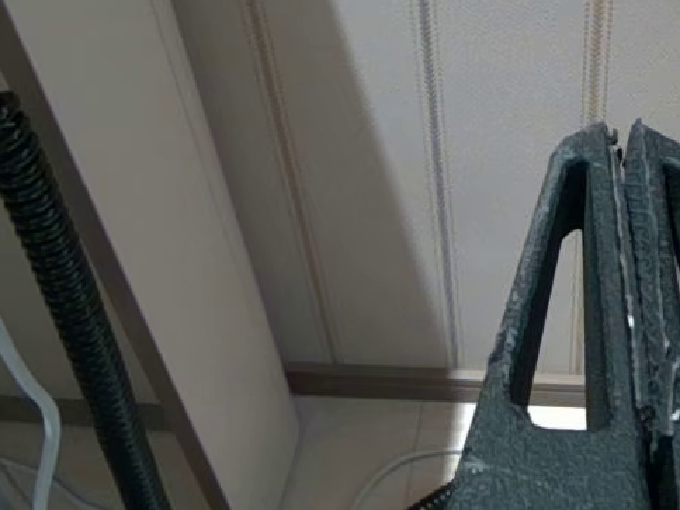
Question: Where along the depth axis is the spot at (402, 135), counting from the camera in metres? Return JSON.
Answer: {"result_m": 0.594}

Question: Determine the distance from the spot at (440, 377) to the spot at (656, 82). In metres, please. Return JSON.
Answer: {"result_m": 0.334}

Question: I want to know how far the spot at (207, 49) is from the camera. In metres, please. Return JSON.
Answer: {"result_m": 0.576}

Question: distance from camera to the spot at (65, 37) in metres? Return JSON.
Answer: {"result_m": 0.423}

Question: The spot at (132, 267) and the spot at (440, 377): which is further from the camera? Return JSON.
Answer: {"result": "spot at (440, 377)"}

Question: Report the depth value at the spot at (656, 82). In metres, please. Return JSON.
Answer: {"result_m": 0.522}

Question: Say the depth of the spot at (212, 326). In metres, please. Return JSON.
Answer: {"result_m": 0.594}

